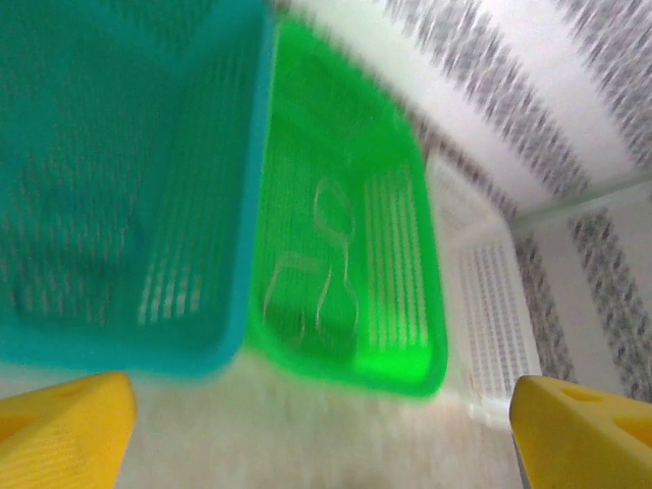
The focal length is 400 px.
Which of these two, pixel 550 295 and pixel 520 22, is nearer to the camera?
pixel 520 22

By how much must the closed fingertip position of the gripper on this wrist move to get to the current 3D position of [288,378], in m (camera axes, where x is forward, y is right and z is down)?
(0.290, -0.030, 0.091)

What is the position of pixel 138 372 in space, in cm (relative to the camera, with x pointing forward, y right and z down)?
(19.0, -8.7, 5.9)

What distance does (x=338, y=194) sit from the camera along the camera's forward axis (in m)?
0.534

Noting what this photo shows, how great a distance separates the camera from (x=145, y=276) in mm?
299

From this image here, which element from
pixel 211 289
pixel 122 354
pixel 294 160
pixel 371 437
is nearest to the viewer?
pixel 122 354

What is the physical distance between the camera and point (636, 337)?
2.202 feet

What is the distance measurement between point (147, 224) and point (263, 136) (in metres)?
0.118

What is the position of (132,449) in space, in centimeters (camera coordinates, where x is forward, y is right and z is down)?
(26.9, -12.7, 13.7)

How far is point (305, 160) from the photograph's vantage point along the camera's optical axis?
505 mm

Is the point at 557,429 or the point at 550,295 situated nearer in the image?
the point at 557,429

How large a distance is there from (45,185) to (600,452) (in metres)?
0.330

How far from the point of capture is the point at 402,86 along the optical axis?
523mm

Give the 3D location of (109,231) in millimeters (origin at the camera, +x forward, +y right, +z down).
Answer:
(302, -159, -12)

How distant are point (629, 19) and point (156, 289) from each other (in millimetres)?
573

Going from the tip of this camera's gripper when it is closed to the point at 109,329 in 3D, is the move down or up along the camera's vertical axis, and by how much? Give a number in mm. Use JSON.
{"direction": "down", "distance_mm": 23}

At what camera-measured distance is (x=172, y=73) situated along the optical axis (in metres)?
0.395

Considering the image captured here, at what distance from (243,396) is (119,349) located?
0.178 m

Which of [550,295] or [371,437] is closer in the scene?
[371,437]

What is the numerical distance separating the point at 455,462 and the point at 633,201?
573 millimetres

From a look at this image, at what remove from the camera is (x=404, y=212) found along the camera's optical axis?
511 millimetres

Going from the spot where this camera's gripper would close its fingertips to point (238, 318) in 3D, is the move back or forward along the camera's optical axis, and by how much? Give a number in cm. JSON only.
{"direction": "forward", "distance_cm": 14.5}

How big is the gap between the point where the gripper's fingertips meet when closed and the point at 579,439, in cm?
5.1

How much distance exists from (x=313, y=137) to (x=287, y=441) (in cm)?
36.5

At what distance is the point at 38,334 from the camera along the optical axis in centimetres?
16.5

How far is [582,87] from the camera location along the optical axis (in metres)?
0.535

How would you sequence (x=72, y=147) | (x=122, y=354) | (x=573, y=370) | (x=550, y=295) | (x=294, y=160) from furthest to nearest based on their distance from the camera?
(x=550, y=295) → (x=573, y=370) → (x=294, y=160) → (x=72, y=147) → (x=122, y=354)
